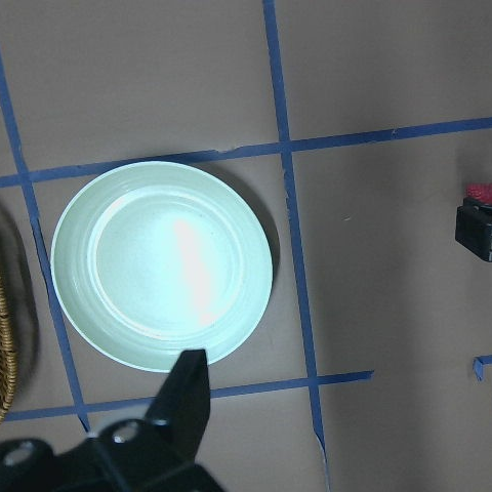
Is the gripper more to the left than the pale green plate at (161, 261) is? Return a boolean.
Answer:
False
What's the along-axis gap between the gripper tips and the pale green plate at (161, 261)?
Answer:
28.5 cm.
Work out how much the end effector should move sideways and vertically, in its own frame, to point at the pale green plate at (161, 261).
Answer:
16.4 cm to the left and 3.8 cm down.
